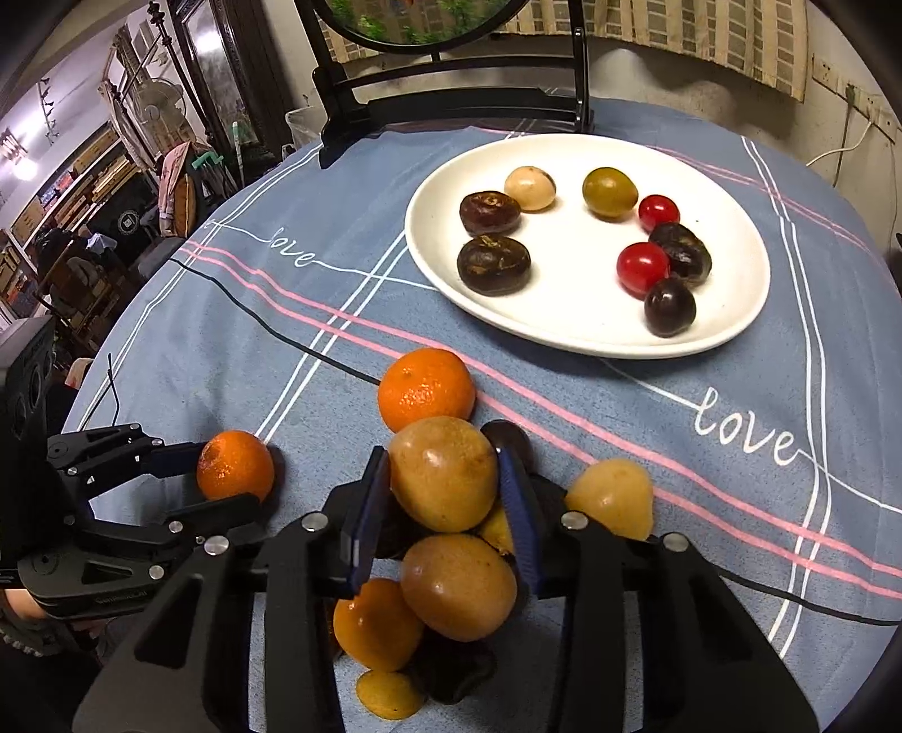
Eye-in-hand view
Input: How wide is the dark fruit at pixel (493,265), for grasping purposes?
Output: around 4.2cm
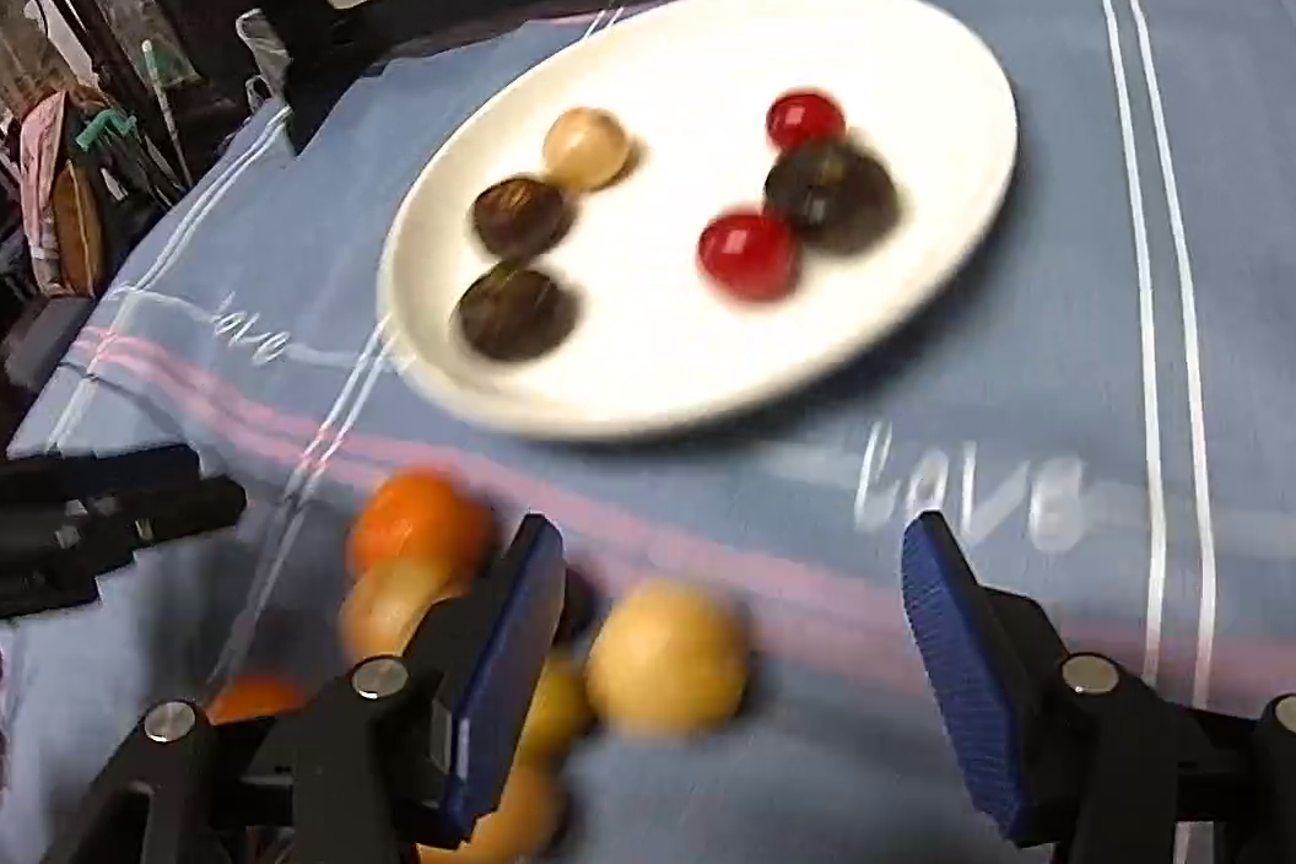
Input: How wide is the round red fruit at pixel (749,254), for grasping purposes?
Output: around 3.2cm
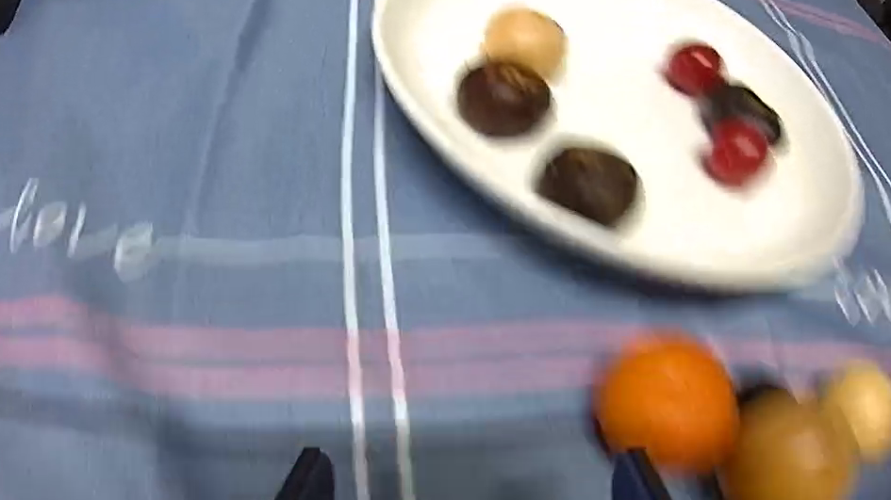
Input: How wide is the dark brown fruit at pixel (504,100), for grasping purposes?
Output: around 3.9cm
